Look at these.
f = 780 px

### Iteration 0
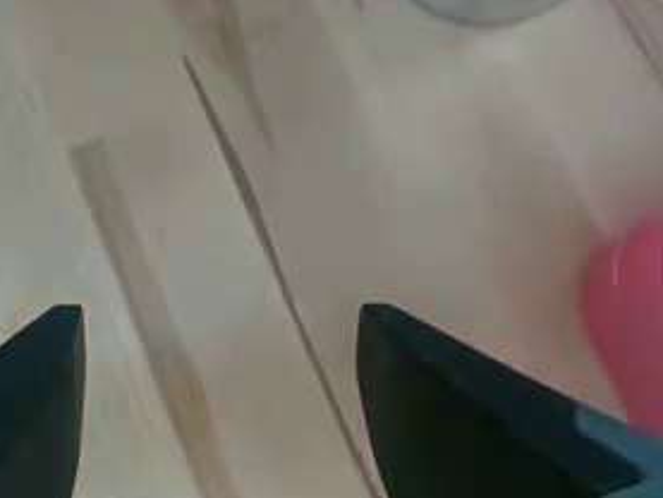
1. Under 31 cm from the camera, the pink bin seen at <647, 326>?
Yes

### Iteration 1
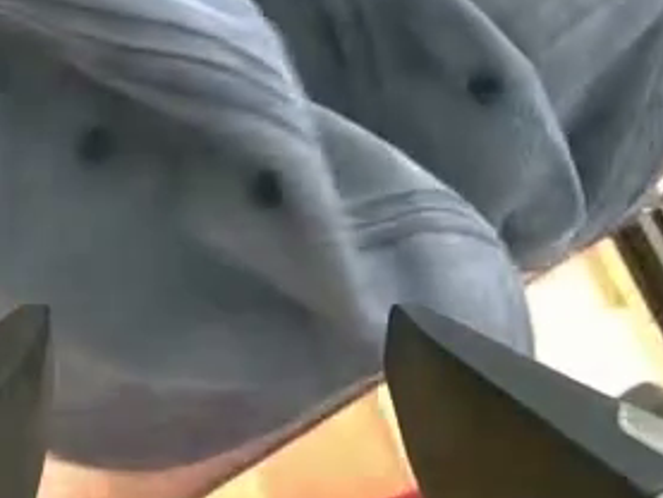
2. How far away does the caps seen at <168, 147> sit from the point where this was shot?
15.7 cm
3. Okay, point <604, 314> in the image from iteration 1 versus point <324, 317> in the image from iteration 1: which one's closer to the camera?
Point <324, 317> in the image from iteration 1
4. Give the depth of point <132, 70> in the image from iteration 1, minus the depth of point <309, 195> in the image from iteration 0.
-8.6 cm
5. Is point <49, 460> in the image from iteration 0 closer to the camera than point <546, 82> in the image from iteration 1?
Yes
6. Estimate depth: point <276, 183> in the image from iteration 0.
23.4 cm
